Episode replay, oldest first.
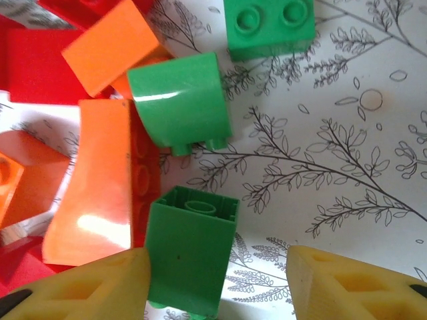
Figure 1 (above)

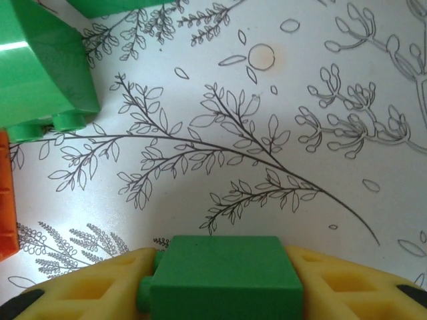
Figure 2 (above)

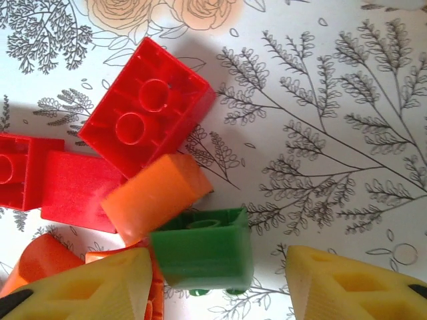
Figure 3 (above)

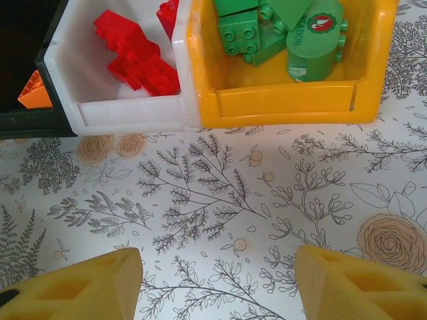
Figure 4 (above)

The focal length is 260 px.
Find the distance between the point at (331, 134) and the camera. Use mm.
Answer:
201
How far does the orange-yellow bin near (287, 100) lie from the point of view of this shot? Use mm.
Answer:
176
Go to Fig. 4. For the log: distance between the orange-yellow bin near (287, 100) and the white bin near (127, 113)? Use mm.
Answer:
124
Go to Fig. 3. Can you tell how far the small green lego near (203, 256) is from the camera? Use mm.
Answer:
88
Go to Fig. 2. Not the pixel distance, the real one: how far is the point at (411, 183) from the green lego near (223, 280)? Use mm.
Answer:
74
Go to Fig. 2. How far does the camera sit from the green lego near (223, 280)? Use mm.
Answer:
67
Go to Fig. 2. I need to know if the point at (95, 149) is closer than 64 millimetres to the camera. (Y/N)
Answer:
N
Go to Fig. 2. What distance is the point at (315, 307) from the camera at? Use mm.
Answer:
63
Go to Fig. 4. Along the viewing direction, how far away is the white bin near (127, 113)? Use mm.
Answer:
210
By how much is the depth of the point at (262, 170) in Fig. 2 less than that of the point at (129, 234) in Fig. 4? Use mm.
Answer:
121
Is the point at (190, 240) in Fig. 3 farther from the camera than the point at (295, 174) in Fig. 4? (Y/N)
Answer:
N
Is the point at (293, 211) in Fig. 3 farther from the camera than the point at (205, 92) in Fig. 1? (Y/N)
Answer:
Y
